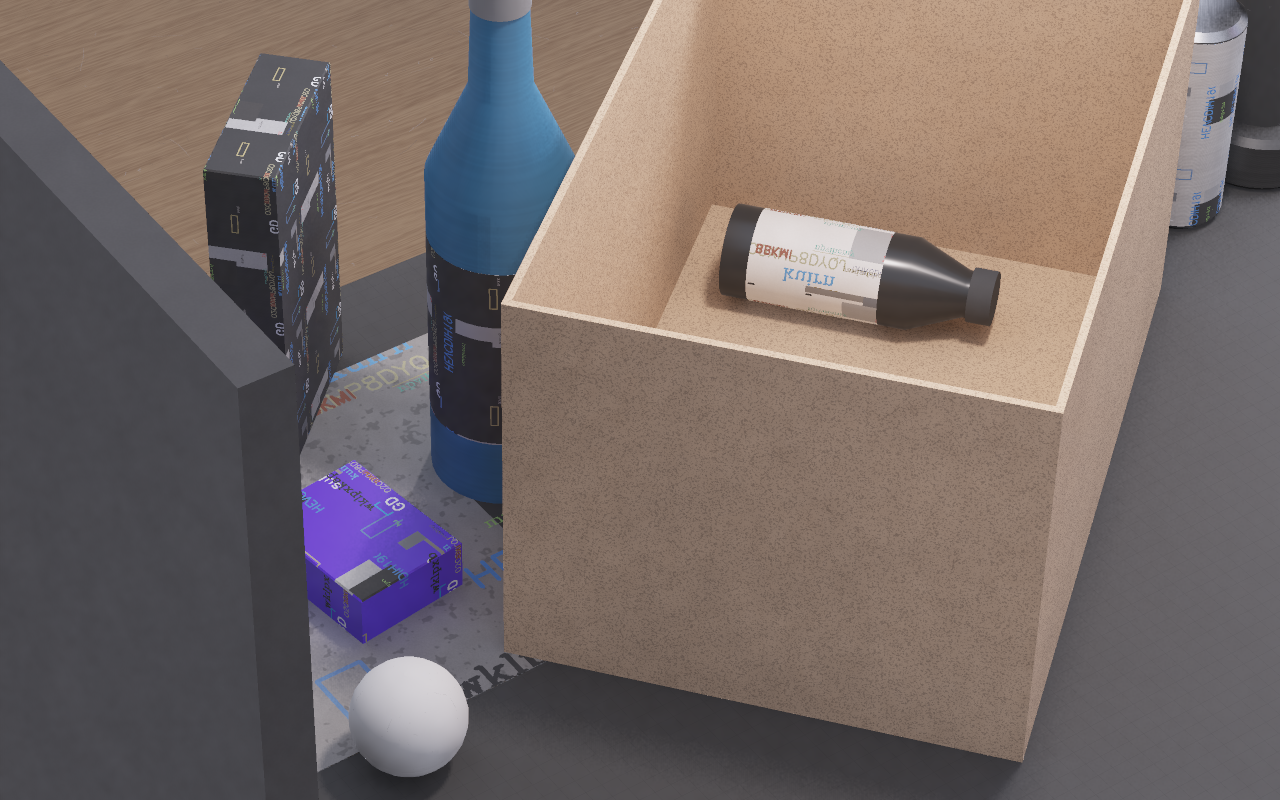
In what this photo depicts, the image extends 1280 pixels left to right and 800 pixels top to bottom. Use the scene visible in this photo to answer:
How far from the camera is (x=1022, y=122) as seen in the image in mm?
2042

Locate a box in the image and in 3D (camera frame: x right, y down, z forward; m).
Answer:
(373, 553), at (-0.132, 0.076, 1.873)

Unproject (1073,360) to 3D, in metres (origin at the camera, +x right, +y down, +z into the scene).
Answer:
(0.194, -0.018, 1.697)

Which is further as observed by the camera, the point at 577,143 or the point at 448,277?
the point at 577,143

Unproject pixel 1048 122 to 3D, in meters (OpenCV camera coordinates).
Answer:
(0.220, -0.149, 2.037)

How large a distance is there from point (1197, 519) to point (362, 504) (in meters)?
0.429

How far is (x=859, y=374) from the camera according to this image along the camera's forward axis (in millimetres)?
1688

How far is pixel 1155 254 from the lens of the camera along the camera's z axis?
79.03 inches

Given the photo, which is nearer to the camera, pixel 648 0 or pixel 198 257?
pixel 198 257

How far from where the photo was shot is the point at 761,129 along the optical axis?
2.094 metres

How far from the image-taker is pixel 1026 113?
80.22 inches

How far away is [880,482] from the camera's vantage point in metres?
1.725

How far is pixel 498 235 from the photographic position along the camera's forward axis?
1833 mm

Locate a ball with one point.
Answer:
(408, 717)

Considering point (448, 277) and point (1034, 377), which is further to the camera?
point (1034, 377)

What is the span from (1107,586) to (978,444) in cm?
24.1

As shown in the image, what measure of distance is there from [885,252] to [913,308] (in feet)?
0.110

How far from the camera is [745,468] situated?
174.2cm

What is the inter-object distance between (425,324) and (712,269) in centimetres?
16.4
